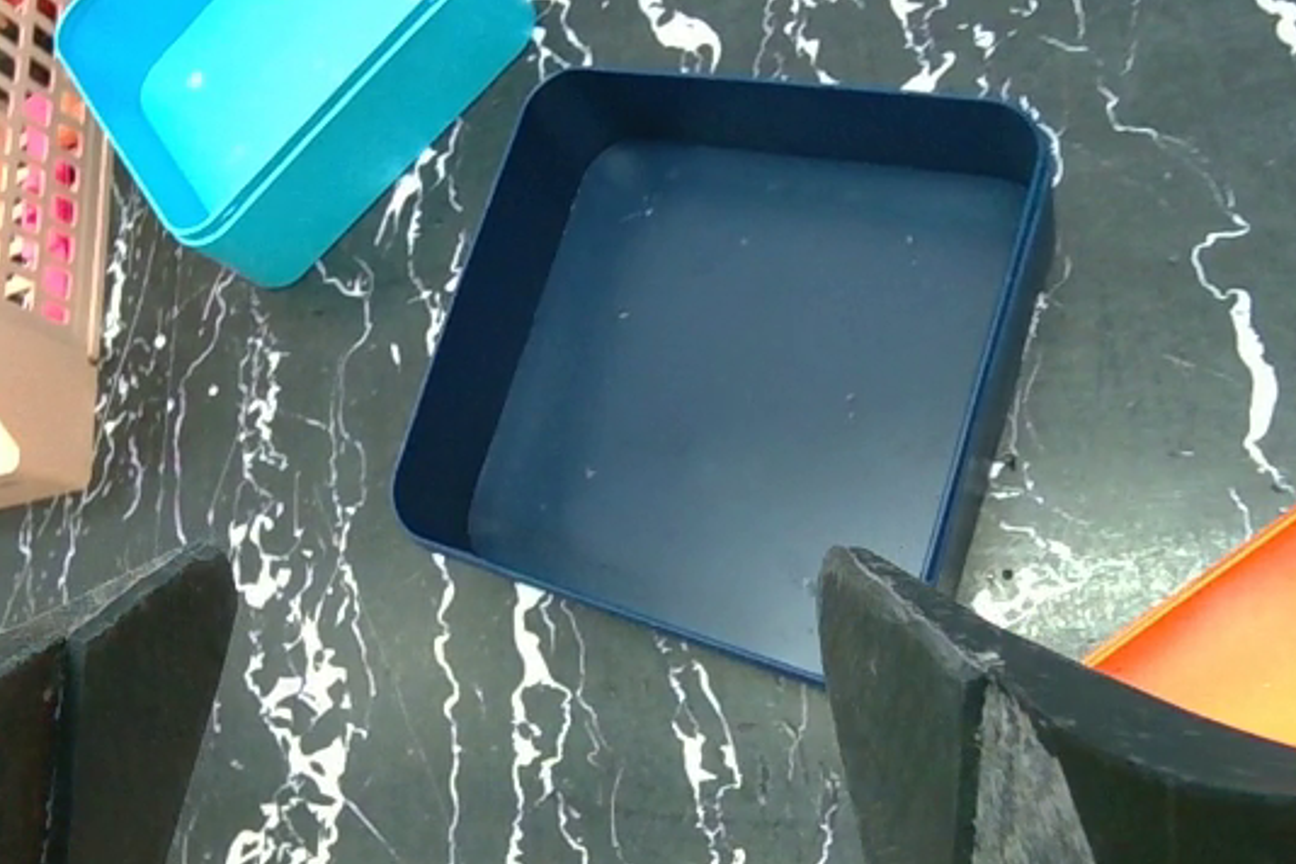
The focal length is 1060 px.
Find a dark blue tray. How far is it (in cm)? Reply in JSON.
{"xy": [717, 396], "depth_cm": 38.8}
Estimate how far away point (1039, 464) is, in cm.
33.7
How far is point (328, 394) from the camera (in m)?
0.467
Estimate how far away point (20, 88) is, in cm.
52.2
